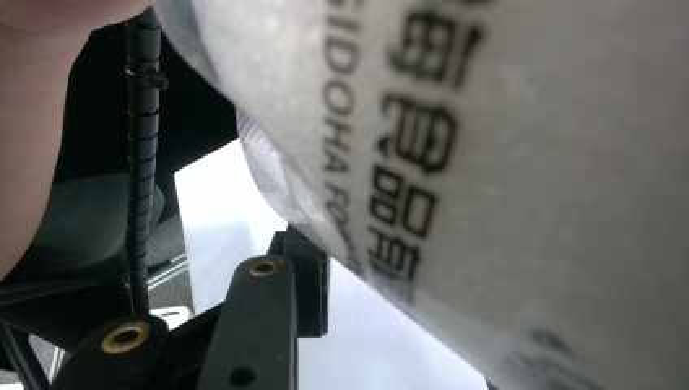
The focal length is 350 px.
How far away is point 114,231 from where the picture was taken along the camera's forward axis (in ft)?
0.689

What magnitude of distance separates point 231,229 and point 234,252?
0.027m

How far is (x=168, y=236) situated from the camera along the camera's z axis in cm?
130.2

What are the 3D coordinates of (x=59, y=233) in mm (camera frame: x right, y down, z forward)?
(-172, 23, 213)

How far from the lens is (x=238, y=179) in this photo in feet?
1.172

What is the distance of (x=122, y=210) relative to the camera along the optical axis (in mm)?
222

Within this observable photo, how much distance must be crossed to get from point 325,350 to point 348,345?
14 mm

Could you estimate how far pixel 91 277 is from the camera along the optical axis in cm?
19.9

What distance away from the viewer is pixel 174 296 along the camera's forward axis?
1.135 metres

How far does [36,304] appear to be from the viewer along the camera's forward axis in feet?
0.791

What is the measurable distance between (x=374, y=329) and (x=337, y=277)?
4.6 centimetres

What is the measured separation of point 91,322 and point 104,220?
0.372 ft

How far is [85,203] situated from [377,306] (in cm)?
20.2

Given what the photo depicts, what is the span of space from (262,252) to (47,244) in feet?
0.437

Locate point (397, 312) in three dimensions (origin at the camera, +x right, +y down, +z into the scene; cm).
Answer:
(3.3, 7.0, 21.1)

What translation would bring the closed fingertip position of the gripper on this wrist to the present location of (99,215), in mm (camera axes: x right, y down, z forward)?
(-163, 4, 109)

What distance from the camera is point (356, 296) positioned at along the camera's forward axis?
0.743 feet

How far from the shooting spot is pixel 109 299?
26.4 cm

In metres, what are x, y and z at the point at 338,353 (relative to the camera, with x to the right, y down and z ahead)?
(-0.002, 0.092, 0.205)
